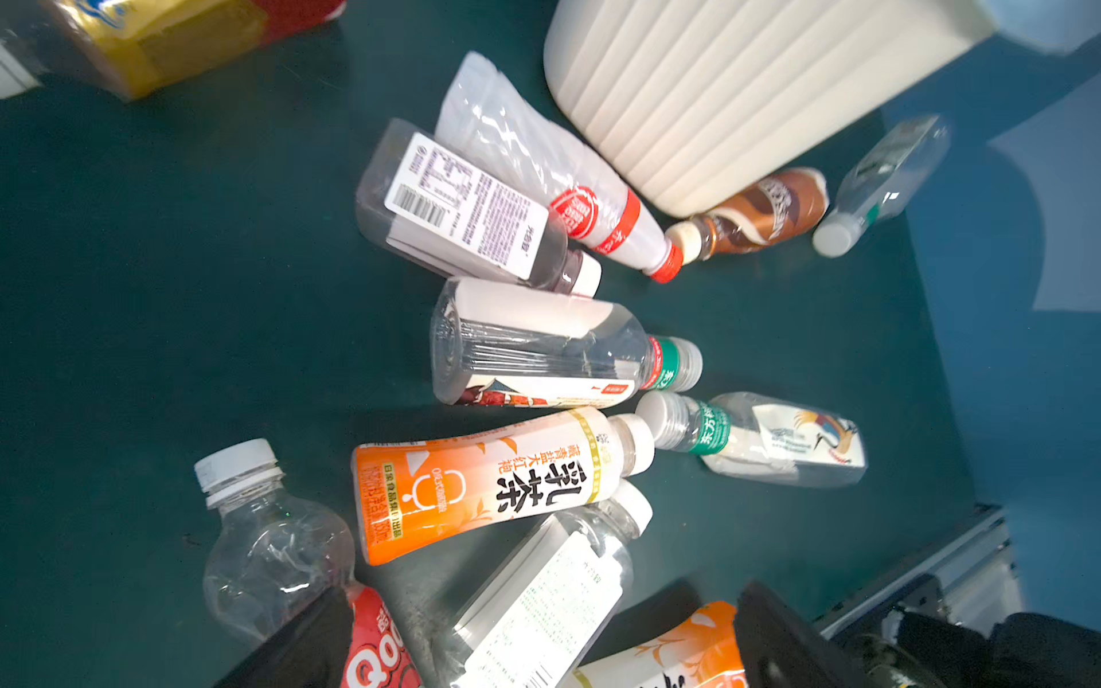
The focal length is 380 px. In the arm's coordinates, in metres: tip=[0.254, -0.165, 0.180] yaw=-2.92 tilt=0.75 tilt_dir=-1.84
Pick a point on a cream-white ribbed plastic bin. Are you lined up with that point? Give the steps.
Cream-white ribbed plastic bin: at (701, 89)
Going straight down, the gripper lands at: (448, 523)
Gap right in the picture ≈ 0.141 m
Gap up in the picture ≈ 0.247 m
Picture right, in the arm's axes = (cos(yaw), sin(yaw)) = (cos(-2.92), sin(-2.92)) = (-0.976, -0.220)
Picture up, in the arm's axes = (-sin(yaw), cos(yaw)) = (0.220, -0.976)
Move = gap right × picture right + gap up × picture up = 0.141 × (-0.976, -0.220) + 0.247 × (0.220, -0.976) = (-0.083, -0.272) m
Goal = tip + move = (0.254, -0.165) + (-0.083, -0.272) = (0.171, -0.437) m
Distance to move = √((-0.083)² + (-0.272)²) = 0.284 m
Lined up (within 0.02 m)? 0.284 ≥ 0.02, so no
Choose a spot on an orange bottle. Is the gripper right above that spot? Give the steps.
Orange bottle: at (774, 211)
Going straight down, the gripper lands at: (448, 523)
Gap right in the picture ≈ 0.266 m
Gap up in the picture ≈ 0.222 m
Picture right, in the arm's axes = (cos(yaw), sin(yaw)) = (cos(-2.92), sin(-2.92)) = (-0.976, -0.220)
Picture up, in the arm's axes = (-sin(yaw), cos(yaw)) = (0.220, -0.976)
Move = gap right × picture right + gap up × picture up = 0.266 × (-0.976, -0.220) + 0.222 × (0.220, -0.976) = (-0.211, -0.275) m
Goal = tip + move = (0.254, -0.165) + (-0.211, -0.275) = (0.043, -0.440) m
Distance to move = √((-0.211)² + (-0.275)²) = 0.347 m
Lined up (within 0.02 m)? 0.347 ≥ 0.02, so no
